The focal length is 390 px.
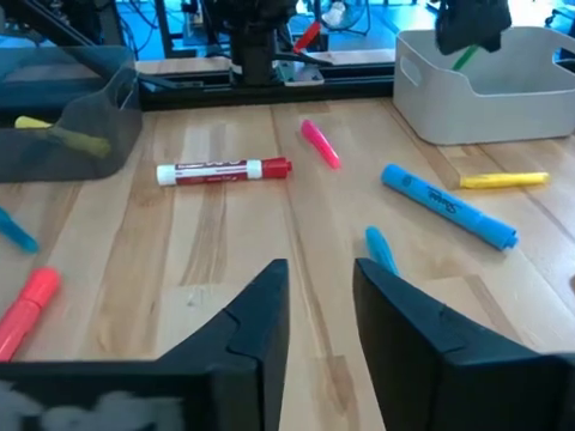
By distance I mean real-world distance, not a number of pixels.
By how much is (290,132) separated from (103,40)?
1.230m

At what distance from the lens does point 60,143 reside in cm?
33.8

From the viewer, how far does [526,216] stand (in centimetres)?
32.3

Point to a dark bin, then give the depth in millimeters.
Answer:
[30,137], 331 millimeters

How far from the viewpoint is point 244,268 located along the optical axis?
0.281 meters

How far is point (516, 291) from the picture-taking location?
0.863 ft

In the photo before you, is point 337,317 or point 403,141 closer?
point 337,317

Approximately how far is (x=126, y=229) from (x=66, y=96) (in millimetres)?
229

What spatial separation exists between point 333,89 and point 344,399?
38.2 cm

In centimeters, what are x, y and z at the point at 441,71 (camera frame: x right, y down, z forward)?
(14.3, -13.4, 35.8)

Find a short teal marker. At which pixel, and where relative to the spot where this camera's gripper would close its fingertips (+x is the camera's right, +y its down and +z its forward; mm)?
(380,249), offset (55, 7, 172)

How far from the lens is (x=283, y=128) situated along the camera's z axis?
440 millimetres

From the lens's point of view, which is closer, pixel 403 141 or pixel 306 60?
pixel 403 141

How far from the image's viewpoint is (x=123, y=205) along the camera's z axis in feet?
1.104

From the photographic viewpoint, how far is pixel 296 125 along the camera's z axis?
1.469ft

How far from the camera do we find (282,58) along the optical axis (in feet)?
1.631

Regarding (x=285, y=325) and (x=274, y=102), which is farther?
(x=274, y=102)

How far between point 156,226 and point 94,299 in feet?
0.250

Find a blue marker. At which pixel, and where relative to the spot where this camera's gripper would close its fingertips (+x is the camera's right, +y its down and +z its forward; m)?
(447,206), offset (0.117, -0.025, 0.202)

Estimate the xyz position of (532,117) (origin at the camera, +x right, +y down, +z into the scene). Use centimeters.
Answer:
(25.1, -10.0, 39.4)
